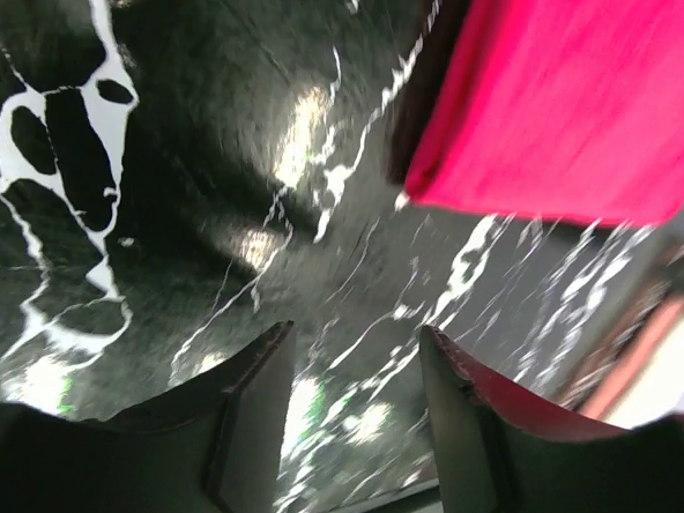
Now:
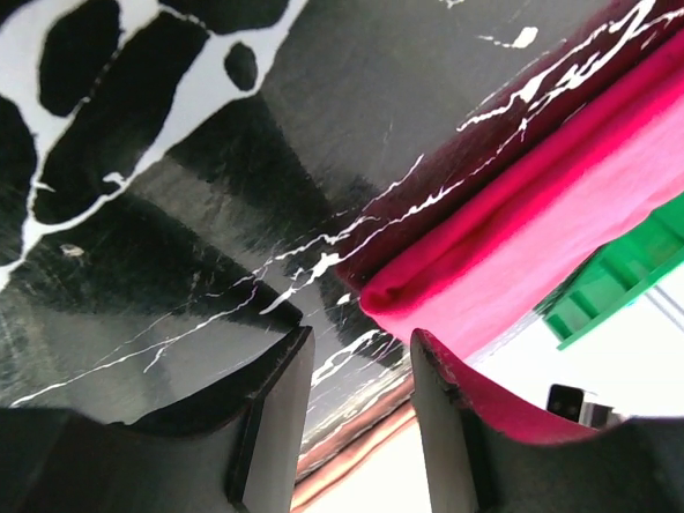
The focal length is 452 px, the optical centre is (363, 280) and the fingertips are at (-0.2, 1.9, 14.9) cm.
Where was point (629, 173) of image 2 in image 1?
out of view
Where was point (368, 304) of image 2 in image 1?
[416, 193]
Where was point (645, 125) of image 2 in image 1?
out of view
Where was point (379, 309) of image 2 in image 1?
[425, 192]
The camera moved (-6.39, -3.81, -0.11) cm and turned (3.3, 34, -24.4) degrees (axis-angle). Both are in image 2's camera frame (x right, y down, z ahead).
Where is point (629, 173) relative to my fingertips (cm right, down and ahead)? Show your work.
Match in image 1: out of view, so can't triangulate
Estimated depth ≈ 18.3 cm
Right of the camera = (x - centre x) · depth / focal length = (629 - 363) · 18.3 / 452 = 10.8 cm
Down from the camera = (y - centre y) · depth / focal length = (173 - 280) · 18.3 / 452 = -4.3 cm
From the fingertips = (right, down, depth) - fingertips = (10.8, -4.3, 18.3) - (-0.2, 1.9, 14.9) = (11.0, -6.2, 3.4) cm
Between the fingers? no
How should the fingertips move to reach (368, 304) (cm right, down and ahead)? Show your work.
Match in image 1: (416, 193)
Lens distortion: small
Corrected for the turn = (416, 193) rotated by (-3.3, -34, 24.4) degrees = (170, 184)
Parallax in x = 170 - 368 = -198 px
Pixels from centre = 170 - 363 = -193 px
Depth = (focal length · move right - pixels from centre · move ahead) / parallax = (452 · (-6.39) - (-193) · (-0.11)) / (-198) = (-2888.28 - 21.23) / (-198) = -2909.51 / (-198) = 14.7 cm
Right of the camera = (x - centre x) · depth / focal length = (368 - 363) · 14.7 / 452 = 0.2 cm
Down from the camera = (y - centre y) · depth / focal length = (304 - 280) · 14.7 / 452 = 0.8 cm
From the fingertips = (right, down, depth) - fingertips = (0.2, 0.8, 14.7) - (-0.2, 1.9, 14.9) = (0.4, -1.1, -0.2) cm
Between the fingers? maybe
